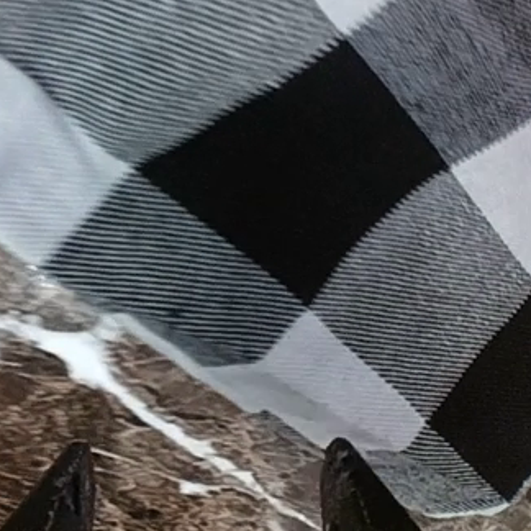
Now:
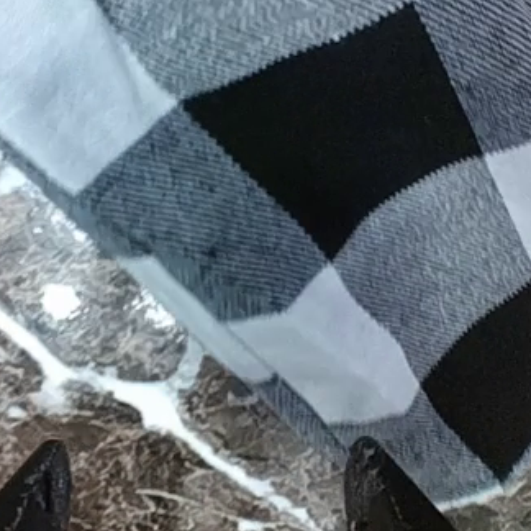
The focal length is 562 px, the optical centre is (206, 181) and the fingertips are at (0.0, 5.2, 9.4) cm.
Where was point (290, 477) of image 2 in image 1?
[231, 438]
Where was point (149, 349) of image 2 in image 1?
[71, 298]
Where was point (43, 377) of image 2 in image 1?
out of view
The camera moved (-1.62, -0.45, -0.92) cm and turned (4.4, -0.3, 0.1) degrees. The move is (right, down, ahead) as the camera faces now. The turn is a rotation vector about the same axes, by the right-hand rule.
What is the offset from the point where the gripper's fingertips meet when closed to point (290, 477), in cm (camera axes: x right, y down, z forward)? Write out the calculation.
Match in image 1: (231, 438)
Lens distortion: too large to triangulate
Depth ≈ 14.4 cm
Right of the camera ≈ 2.4 cm
Down from the camera ≈ 8.4 cm
Offset = (right, down, depth) - fingertips = (2.4, 8.4, 14.4) - (0.0, 5.2, 9.4) = (2.4, 3.2, 5.0) cm
Between the fingers? no
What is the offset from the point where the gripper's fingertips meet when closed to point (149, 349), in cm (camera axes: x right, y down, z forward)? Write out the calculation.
Match in image 1: (71, 298)
Lens distortion: small
Corrected for the turn = (71, 298) rotated by (-4.4, 0.3, -0.1) degrees = (72, 344)
Disparity in x = 72 - 149 = -77 px
Pixels from centre = 72 - 206 = -134 px
Depth = (focal length * move right - pixels from centre * move ahead) / disparity = (562 * (-1.62) - (-134) * (-0.92)) / (-77) = (-910.44 - 123.28) / (-77) = -1033.72 / (-77) = 13.4 cm
Right of the camera = (x - centre x) * depth / focal length = (149 - 206) * 13.4 / 562 = -1.4 cm
Down from the camera = (y - centre y) * depth / focal length = (349 - 181) * 13.4 / 562 = 4.0 cm
Offset = (right, down, depth) - fingertips = (-1.4, 4.0, 13.4) - (0.0, 5.2, 9.4) = (-1.4, -1.2, 4.0) cm
Between the fingers? no
